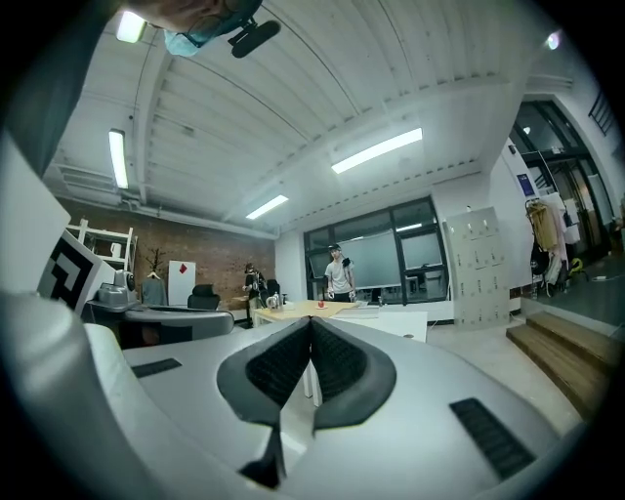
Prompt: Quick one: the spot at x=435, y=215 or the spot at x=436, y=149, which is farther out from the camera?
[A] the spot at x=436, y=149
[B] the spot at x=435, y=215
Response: B

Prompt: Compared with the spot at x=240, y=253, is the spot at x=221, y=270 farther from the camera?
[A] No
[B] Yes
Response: A

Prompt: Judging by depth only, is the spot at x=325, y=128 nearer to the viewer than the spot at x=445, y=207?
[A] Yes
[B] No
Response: A

